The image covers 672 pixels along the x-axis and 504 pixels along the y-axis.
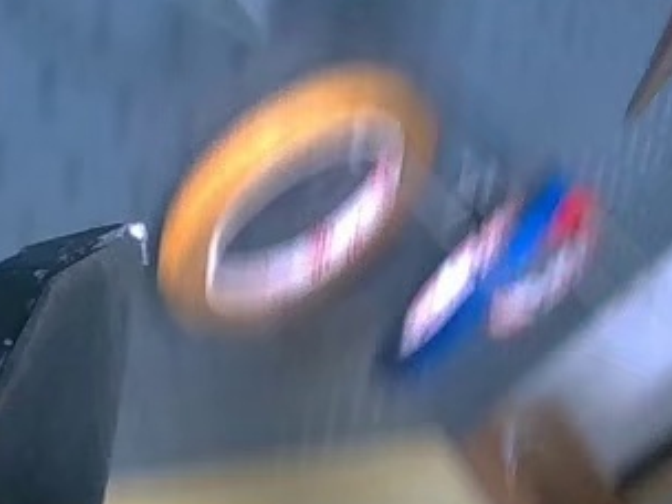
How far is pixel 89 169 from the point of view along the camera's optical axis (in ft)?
0.779

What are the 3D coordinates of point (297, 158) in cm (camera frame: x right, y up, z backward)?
(-1.2, 3.0, -27.3)

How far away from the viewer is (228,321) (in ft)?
1.124

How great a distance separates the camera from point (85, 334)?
0.089 metres

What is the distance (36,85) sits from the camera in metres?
0.207

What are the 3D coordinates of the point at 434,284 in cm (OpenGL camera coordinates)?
(4.7, -1.5, -41.6)

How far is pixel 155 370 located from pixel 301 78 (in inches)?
5.58

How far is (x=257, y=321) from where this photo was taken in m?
0.354

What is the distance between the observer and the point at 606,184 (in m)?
0.434

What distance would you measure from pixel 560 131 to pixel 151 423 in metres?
0.212

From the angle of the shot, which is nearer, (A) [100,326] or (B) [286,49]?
(A) [100,326]

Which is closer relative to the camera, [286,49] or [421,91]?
[286,49]

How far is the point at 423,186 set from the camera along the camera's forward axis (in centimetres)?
33.9

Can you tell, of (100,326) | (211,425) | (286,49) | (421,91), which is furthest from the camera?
(211,425)

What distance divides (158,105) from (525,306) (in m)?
0.315

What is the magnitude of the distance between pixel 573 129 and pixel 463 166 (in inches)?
2.39

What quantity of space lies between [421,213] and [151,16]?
0.566 feet

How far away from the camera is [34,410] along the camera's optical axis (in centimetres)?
7.6

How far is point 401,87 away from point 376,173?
0.037m

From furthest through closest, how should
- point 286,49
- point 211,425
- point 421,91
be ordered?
point 211,425
point 421,91
point 286,49

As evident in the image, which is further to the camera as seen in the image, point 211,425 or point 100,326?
point 211,425

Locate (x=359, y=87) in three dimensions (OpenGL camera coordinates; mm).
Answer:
(7, 51, -267)

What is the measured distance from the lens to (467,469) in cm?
63.0
